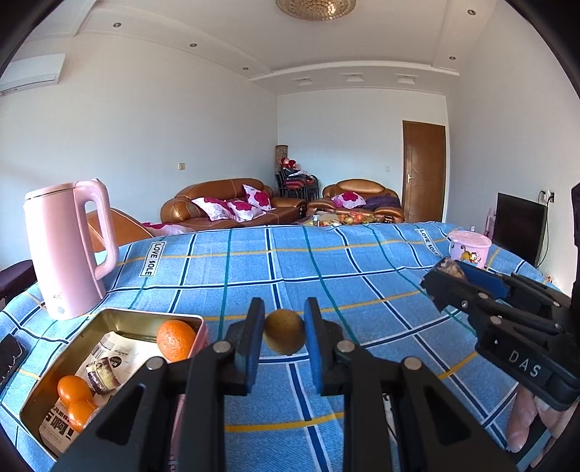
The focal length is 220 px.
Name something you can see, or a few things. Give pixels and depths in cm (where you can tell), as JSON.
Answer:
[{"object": "wrapped cake snack", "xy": [103, 374]}, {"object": "tin box", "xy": [120, 314], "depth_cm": 20.4}, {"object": "pink kettle", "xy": [69, 251]}, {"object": "small round yellow-brown fruit", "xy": [285, 338], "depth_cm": 11.3}]

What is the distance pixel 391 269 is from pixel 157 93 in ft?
9.54

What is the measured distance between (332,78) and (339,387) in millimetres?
4449

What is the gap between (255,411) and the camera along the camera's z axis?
0.480 ft

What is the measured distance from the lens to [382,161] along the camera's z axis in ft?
11.98

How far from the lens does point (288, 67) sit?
2.86 metres

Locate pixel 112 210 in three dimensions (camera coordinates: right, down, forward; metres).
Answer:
(-1.005, -0.223, 1.008)

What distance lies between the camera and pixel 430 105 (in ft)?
9.41

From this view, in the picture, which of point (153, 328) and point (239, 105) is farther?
point (239, 105)

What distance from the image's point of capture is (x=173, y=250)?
0.40 meters

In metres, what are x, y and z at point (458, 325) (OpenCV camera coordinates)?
(0.235, 0.103, 0.215)

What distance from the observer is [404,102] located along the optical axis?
10.151 feet

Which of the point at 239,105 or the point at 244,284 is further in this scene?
the point at 239,105

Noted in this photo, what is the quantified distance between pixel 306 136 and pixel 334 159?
0.75 m

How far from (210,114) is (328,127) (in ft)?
7.65

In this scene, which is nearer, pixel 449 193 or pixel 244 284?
pixel 244 284

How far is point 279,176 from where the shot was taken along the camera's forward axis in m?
4.05

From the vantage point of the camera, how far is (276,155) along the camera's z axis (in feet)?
14.46
